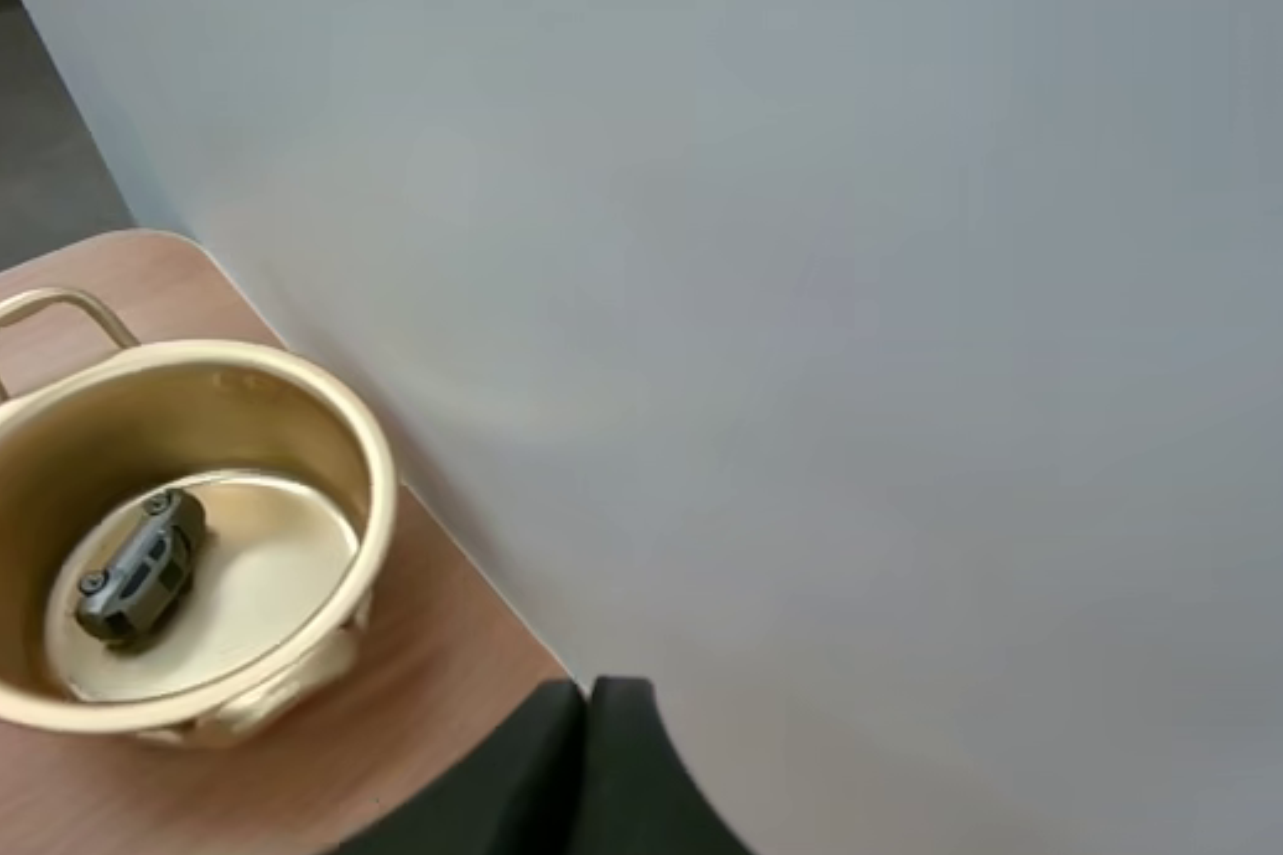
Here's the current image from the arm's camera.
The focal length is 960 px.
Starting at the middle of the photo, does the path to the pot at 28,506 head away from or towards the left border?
towards
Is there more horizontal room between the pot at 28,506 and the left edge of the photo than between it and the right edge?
no
